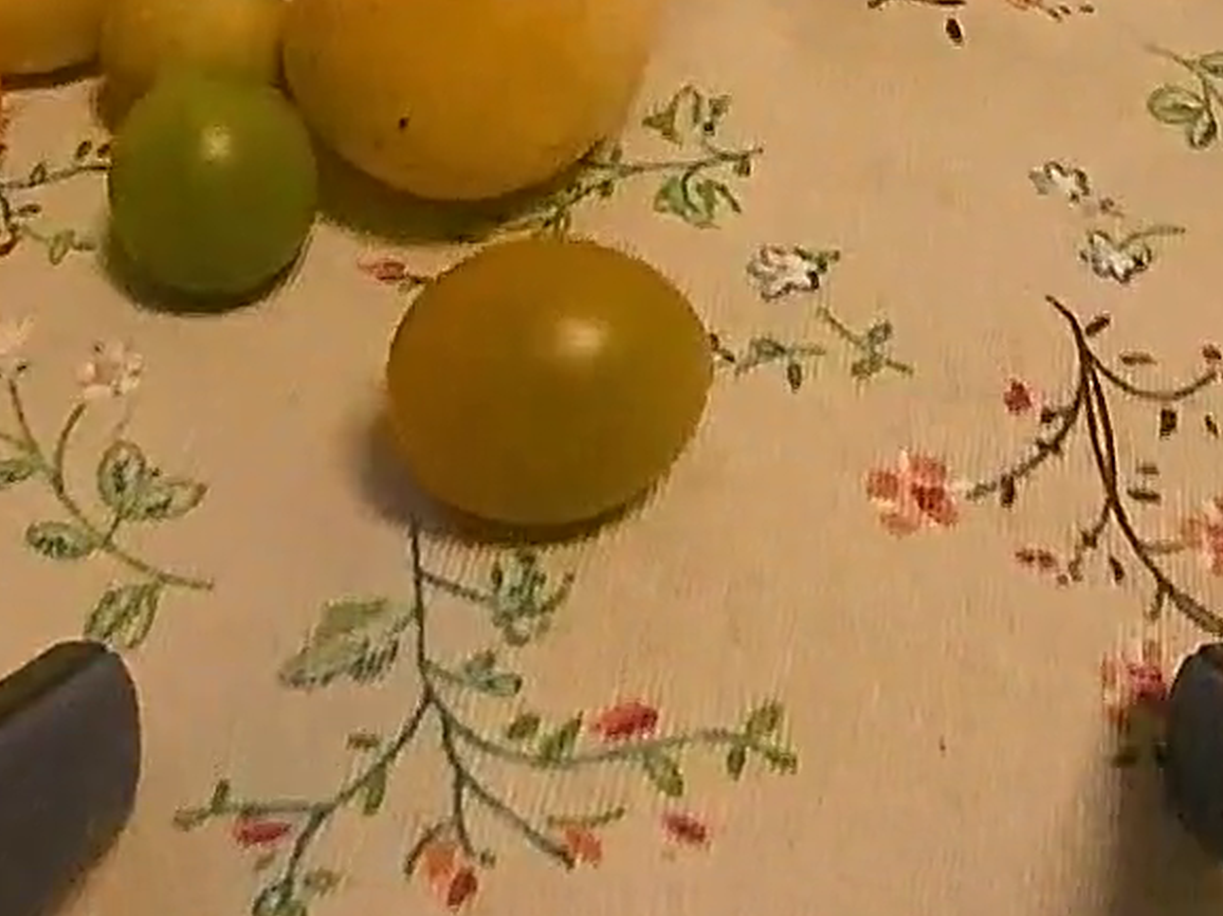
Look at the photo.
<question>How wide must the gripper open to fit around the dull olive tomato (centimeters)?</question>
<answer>3.1 centimeters.</answer>
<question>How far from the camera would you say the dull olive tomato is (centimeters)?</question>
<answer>15.0 centimeters.</answer>
